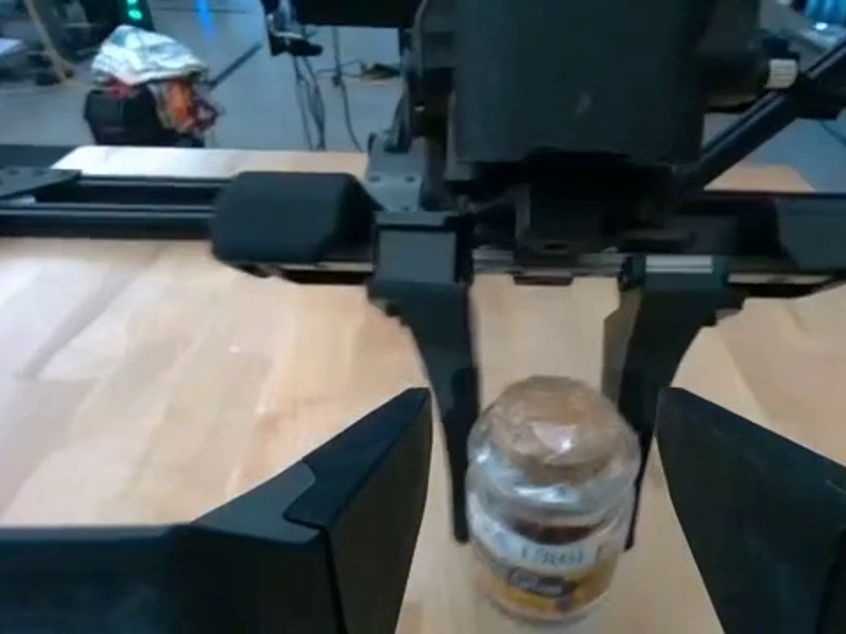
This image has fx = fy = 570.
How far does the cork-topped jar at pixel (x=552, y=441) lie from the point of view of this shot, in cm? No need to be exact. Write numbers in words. thirteen centimetres
